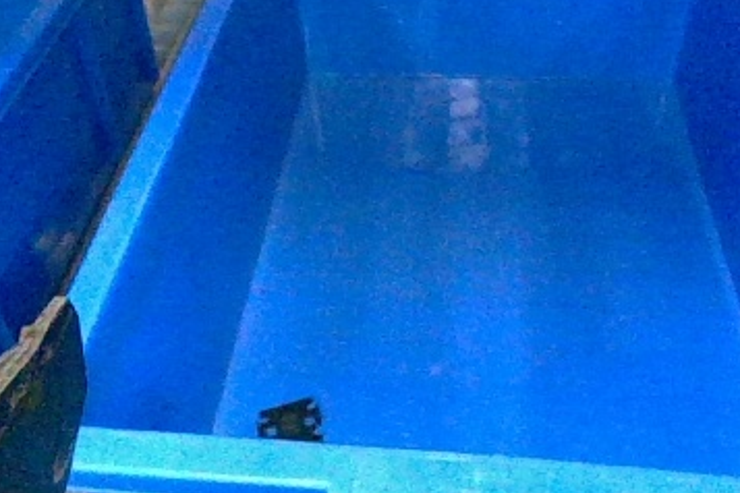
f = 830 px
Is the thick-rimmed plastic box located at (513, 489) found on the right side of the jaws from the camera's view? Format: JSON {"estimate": true}
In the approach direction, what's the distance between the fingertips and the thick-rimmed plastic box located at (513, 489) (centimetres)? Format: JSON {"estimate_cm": 9.7}
